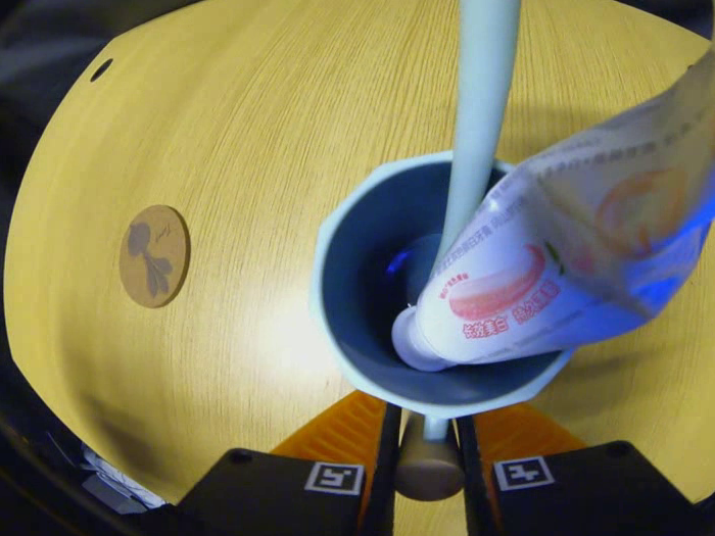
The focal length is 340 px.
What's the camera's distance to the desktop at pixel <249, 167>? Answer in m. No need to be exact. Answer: approximately 0.21 m
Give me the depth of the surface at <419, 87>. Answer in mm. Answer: approximately 190 mm
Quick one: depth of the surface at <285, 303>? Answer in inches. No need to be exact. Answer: approximately 8 in
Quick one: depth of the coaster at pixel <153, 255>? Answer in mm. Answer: approximately 228 mm
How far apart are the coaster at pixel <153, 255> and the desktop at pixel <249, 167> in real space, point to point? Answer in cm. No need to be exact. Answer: approximately 11 cm
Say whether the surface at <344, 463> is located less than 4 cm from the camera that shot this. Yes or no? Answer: no
